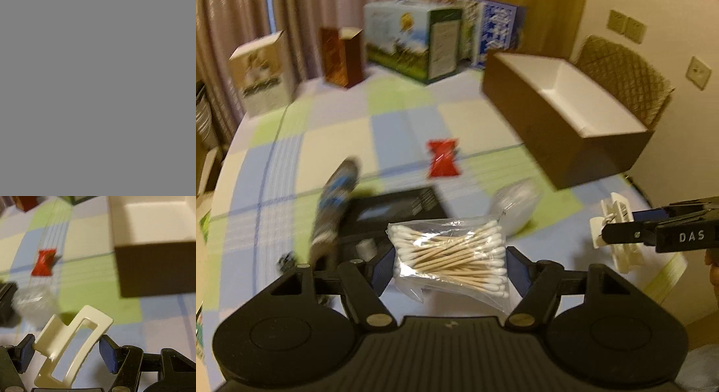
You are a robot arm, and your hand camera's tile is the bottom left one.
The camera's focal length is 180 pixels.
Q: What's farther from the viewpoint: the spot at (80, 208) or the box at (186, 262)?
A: the spot at (80, 208)
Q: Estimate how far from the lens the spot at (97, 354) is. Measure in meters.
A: about 0.263 meters
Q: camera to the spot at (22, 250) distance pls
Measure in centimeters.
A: about 46.3 centimeters
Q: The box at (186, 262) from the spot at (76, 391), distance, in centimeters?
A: about 24.0 centimeters
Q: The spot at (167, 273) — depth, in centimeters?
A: about 25.9 centimeters
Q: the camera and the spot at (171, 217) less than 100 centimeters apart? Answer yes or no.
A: yes
